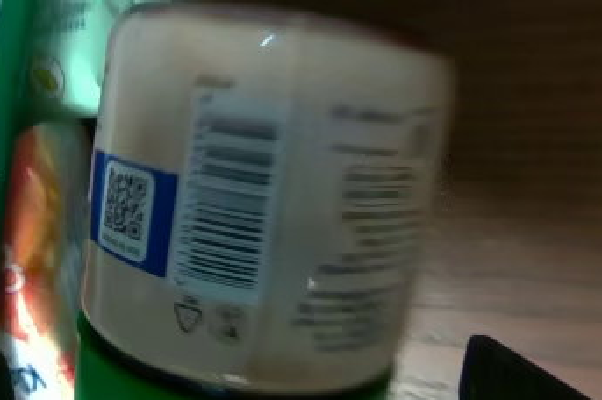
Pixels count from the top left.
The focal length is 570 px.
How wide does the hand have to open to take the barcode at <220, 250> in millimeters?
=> Around 13 mm
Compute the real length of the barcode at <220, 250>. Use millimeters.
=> Around 28 mm
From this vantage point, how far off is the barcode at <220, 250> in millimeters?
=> Around 84 mm
